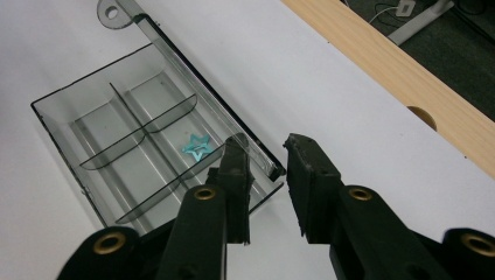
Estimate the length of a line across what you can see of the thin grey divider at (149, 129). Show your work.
True size ≈ 11.7 cm
Opposite edges: (86, 168), (197, 100)
Apparent size = √((197 − 86)² + (168 − 100)²) = 130 px
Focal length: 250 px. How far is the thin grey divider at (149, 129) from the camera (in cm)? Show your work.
Distance from the camera = focal length × true size ÷ apparent size = 250 × 11.7 ÷ 130 = 22.5 cm
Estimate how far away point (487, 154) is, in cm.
30.7
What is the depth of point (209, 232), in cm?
5.7
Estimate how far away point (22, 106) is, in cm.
25.3
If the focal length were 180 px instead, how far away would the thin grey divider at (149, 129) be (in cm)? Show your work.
Distance from the camera = focal length × true size ÷ apparent size = 180 × 11.7 ÷ 130 = 16.2 cm
